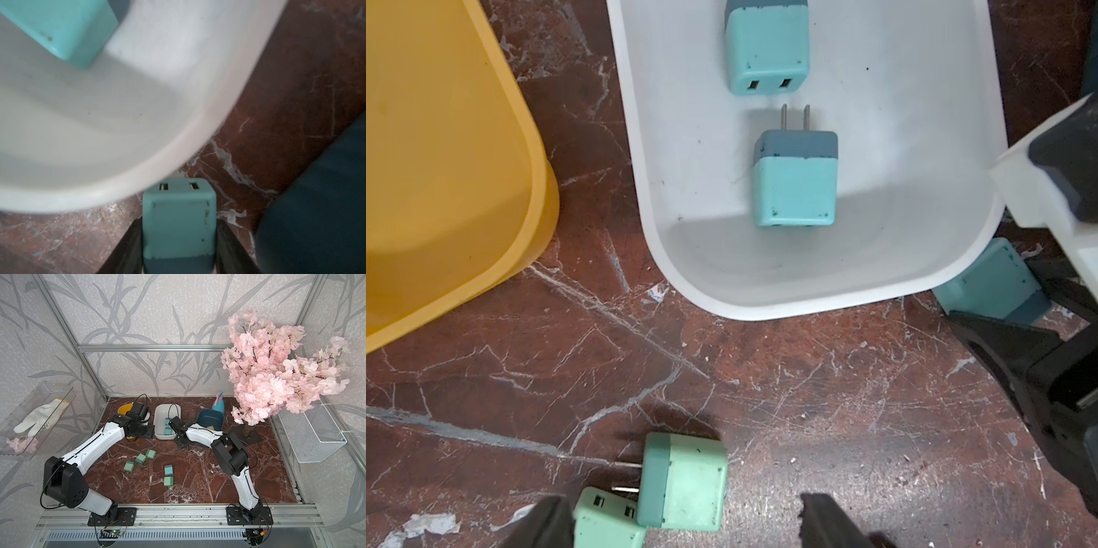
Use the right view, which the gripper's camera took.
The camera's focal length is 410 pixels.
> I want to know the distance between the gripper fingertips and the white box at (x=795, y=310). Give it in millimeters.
I estimate 103 millimeters.
